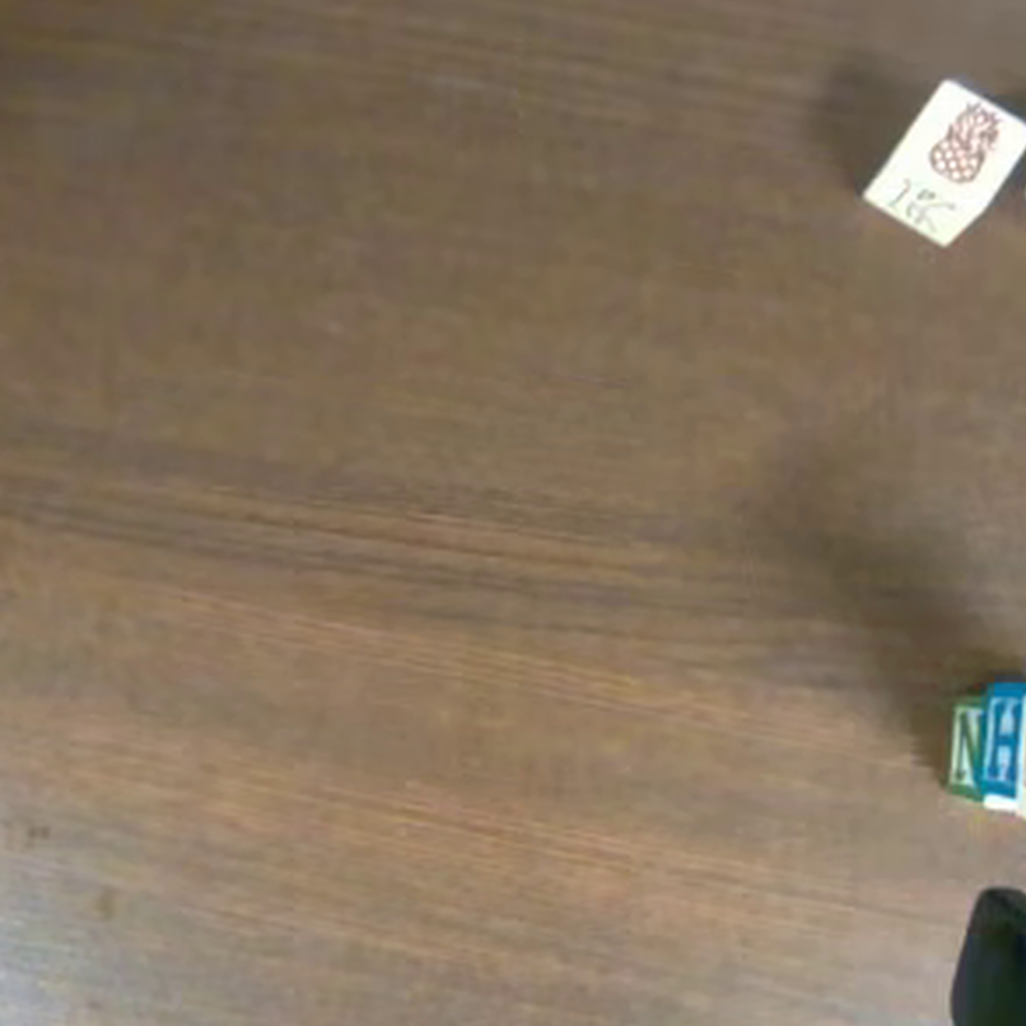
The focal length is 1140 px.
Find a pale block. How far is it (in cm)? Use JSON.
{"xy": [961, 148], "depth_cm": 32.8}
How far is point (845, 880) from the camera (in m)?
0.338
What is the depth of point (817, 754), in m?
0.342
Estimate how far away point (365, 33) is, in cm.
38.0
